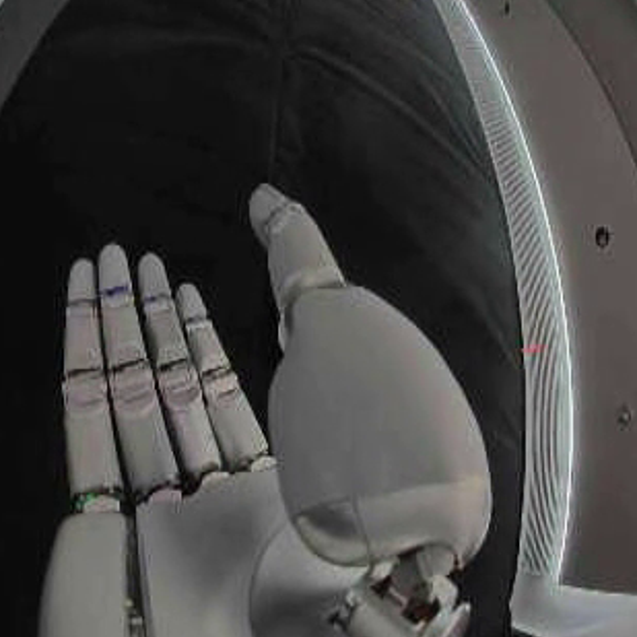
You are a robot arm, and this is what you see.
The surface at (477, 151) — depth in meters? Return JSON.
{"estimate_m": 1.41}
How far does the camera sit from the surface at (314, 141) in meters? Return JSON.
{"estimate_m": 0.76}
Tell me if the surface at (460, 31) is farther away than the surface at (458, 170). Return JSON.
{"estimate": true}
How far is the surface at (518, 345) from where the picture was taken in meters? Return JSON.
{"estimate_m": 1.30}
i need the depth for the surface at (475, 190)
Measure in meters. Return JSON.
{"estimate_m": 1.28}
